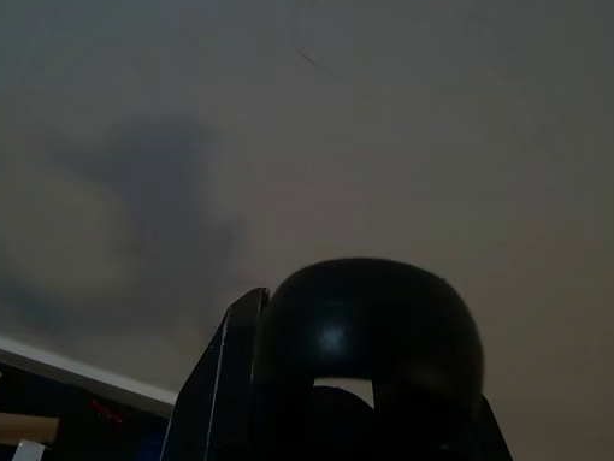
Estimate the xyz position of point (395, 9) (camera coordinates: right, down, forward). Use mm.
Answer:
(37, -94, 206)

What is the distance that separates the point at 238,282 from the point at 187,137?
139mm

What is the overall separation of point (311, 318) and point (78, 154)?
0.322 metres

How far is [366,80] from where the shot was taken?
0.234 metres

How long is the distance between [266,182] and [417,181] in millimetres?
92

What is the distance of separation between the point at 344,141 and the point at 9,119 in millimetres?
245

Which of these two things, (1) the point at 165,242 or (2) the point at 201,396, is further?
(1) the point at 165,242

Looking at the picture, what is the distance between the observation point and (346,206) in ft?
0.977

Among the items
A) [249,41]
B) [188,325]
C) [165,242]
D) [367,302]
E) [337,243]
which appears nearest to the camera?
[367,302]

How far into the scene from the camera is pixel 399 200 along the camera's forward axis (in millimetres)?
283

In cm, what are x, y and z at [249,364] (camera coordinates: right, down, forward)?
(-0.9, 2.1, 7.7)

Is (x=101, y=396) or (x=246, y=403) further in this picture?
(x=101, y=396)

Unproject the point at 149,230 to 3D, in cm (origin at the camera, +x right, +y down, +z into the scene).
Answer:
(-12.5, 0.0, 37.8)

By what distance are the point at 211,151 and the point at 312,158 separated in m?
0.065

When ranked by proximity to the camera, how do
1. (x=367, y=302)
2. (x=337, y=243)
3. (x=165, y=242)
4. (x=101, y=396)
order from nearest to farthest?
1. (x=367, y=302)
2. (x=337, y=243)
3. (x=165, y=242)
4. (x=101, y=396)

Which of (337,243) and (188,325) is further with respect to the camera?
(188,325)

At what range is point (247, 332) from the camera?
8.4 cm

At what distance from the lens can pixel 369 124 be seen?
0.252m

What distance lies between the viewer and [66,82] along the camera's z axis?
29.0cm

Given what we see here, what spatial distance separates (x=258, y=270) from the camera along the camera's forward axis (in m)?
0.372

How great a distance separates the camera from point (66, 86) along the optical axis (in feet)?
0.960

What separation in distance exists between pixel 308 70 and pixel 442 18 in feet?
0.218

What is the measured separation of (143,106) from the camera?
28.7 cm
